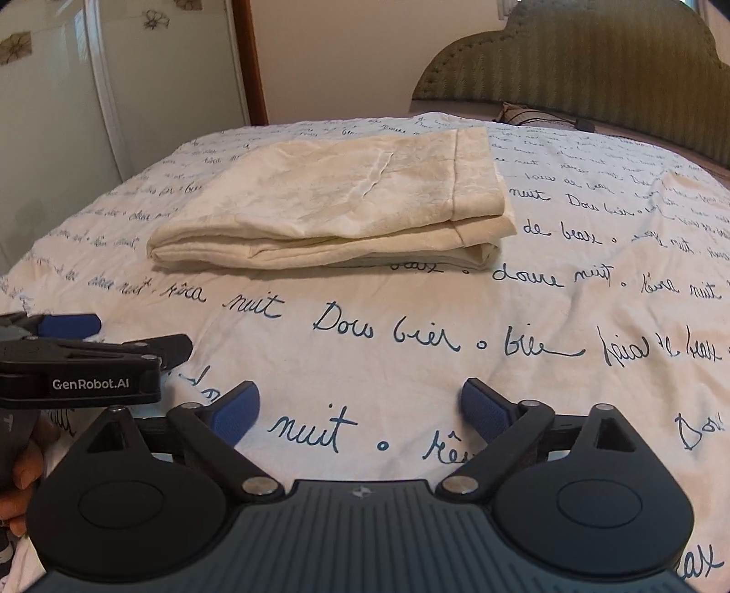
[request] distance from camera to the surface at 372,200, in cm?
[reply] 23.8 cm
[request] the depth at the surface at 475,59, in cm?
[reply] 108.0 cm
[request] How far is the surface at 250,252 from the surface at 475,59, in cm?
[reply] 141.1 cm
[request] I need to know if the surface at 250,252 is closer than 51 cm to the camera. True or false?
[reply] true
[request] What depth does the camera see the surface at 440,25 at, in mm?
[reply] 1046 mm
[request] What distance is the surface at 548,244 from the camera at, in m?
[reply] 0.235 m
